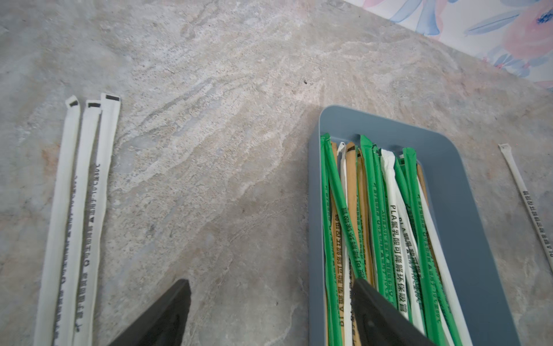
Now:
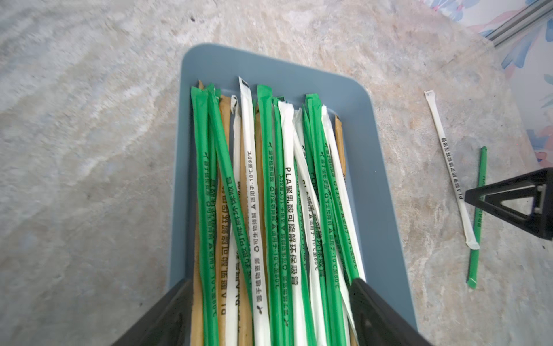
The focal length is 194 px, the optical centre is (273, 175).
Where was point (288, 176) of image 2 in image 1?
[393, 213]
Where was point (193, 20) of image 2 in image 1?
[305, 83]
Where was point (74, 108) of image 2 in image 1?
[234, 145]
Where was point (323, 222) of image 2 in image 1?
[422, 258]
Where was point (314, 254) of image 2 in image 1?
[414, 287]
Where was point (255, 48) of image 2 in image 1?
[349, 103]
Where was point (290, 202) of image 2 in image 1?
[396, 236]
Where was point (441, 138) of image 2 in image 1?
[523, 191]
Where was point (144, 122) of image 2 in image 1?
[276, 158]
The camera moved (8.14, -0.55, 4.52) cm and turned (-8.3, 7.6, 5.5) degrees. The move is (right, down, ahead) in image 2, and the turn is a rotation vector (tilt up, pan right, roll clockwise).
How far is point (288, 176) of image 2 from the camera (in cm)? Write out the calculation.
Same point in image 1: (393, 213)
Lens distortion: small
With the camera's turn undone = (393, 213) rotated by (8.3, -7.6, -5.5) degrees = (360, 173)
Parallax in x = 360 − 288 = 72 px
Pixels from centre = 360 − 273 = 87 px
Depth = (focal length × move right − pixels from centre × move ahead) / parallax = (194 × 8.14 − 87 × 4.52) / 72 = (1579.16 − 393.24) / 72 = 1185.92 / 72 = 16.5 cm
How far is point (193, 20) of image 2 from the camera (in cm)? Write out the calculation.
Same point in image 1: (305, 83)
Lens distortion: small, but non-square pixels can throw off triangulation
Depth ≈ 20.5 cm
